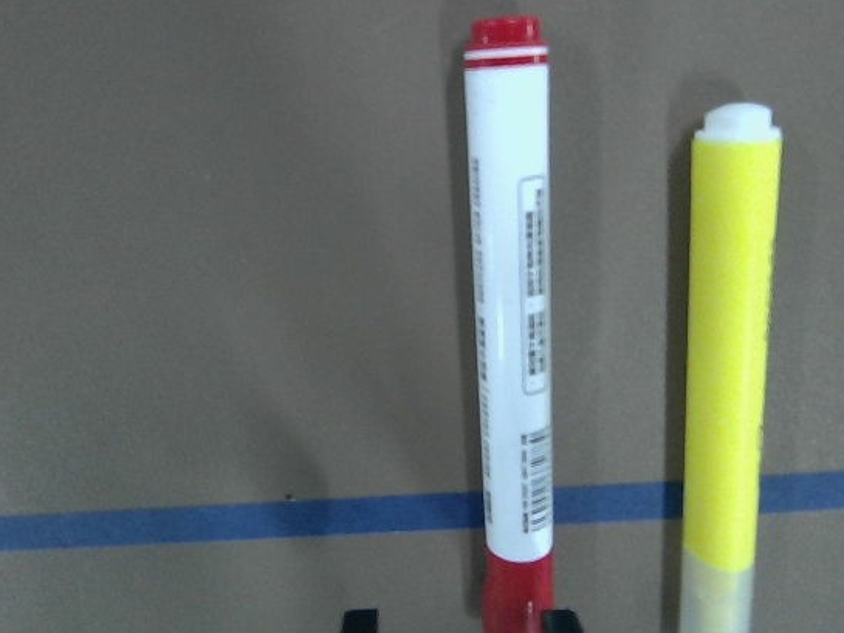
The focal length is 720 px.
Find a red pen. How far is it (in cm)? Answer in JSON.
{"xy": [508, 325], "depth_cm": 14.5}
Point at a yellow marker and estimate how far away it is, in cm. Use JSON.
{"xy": [731, 356], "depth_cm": 14.6}
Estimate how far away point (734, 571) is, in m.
0.16
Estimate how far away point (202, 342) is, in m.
0.17
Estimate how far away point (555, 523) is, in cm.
17.4
